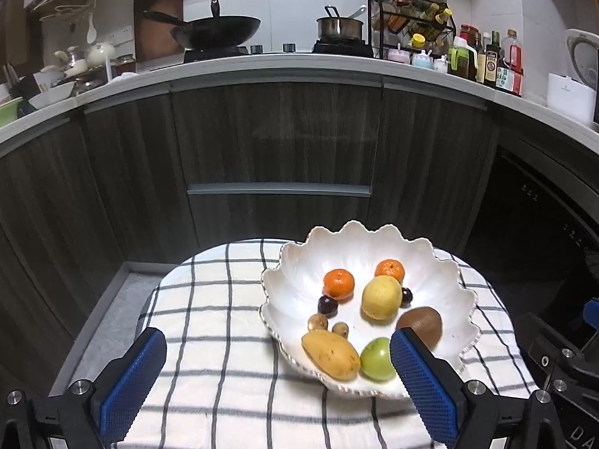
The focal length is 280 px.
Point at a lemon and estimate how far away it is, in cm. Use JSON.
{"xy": [382, 294], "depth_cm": 32.7}
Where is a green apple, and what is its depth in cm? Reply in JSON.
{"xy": [377, 366], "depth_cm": 26.7}
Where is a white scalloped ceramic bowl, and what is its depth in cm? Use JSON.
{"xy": [292, 286], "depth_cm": 38.3}
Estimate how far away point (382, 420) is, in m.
0.251
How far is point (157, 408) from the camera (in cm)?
26.3
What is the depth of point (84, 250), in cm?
82.4
